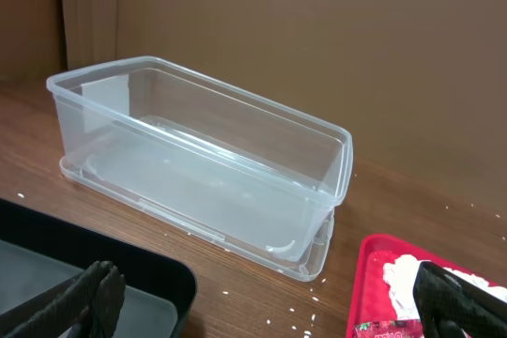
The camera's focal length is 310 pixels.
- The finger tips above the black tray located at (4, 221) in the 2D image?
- No.
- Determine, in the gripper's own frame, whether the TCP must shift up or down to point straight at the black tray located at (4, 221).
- Down.
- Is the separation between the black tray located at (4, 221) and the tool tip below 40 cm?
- Yes.
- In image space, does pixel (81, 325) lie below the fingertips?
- Yes.
